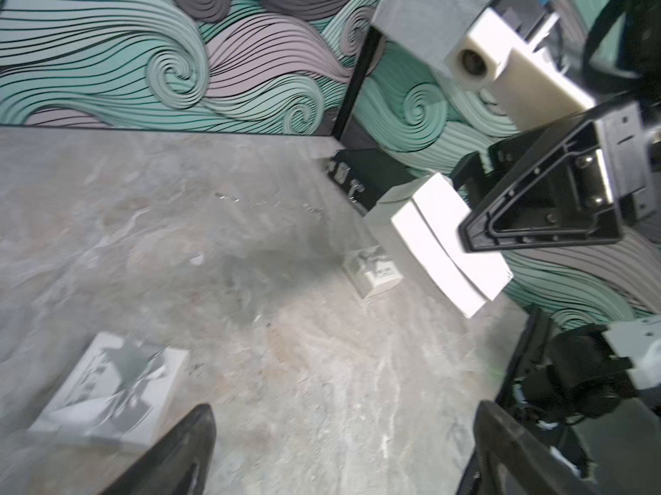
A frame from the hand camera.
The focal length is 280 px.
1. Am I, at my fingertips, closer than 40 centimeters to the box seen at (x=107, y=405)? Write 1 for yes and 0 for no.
1
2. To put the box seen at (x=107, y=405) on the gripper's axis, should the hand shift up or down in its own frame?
down
